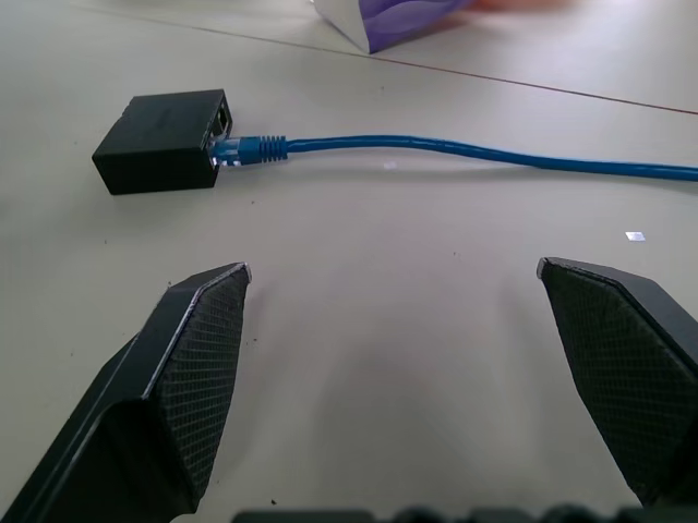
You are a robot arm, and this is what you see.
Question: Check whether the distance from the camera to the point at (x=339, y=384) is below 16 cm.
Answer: yes

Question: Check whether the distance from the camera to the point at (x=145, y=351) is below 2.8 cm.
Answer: no

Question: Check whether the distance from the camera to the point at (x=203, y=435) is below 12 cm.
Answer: yes

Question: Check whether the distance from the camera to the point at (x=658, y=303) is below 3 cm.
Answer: no

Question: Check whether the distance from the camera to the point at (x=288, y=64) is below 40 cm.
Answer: yes

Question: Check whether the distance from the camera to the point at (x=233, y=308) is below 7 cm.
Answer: no

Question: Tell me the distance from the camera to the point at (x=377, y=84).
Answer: 22.7 cm

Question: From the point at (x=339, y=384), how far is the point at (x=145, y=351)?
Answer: 5.5 cm

